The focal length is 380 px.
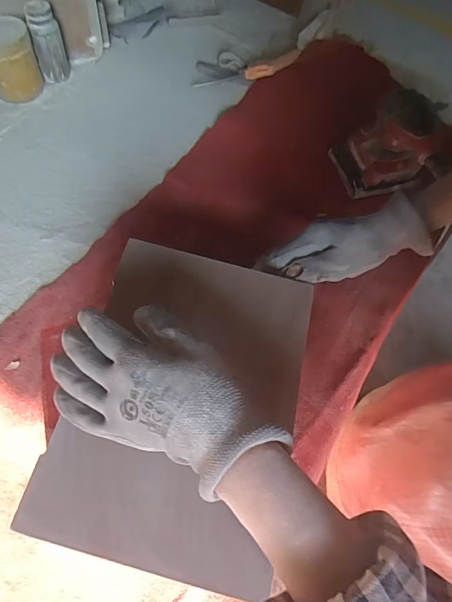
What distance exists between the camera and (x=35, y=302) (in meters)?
0.474

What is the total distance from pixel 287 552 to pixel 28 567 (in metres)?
0.295

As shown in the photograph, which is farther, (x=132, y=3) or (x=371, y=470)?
(x=132, y=3)

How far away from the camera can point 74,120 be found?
0.625 meters

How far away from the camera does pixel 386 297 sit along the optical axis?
54.3cm

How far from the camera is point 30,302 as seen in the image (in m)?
0.473

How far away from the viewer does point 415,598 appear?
0.621 ft

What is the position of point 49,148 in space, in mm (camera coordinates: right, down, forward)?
(-284, -246, 593)

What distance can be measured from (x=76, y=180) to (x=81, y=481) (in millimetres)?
445

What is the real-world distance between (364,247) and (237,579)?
11.95 inches

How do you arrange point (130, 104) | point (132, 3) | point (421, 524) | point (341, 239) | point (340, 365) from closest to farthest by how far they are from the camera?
point (341, 239)
point (340, 365)
point (421, 524)
point (130, 104)
point (132, 3)

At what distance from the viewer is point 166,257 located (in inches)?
15.44

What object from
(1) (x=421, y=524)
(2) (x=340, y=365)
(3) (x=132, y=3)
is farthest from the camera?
(3) (x=132, y=3)

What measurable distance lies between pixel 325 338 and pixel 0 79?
2.122 feet

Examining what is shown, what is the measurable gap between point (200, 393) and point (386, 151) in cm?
49.3

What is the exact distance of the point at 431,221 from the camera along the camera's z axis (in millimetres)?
380

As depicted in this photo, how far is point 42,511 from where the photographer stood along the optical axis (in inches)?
10.97

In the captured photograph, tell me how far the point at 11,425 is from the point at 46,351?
91 millimetres

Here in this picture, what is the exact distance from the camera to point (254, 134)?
688mm

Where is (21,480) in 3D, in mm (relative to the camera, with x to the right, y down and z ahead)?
(-218, 190, 391)

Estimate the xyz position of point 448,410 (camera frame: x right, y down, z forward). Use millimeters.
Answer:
(284, 141, 513)

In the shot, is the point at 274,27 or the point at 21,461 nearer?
the point at 21,461

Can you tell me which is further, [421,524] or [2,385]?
[421,524]
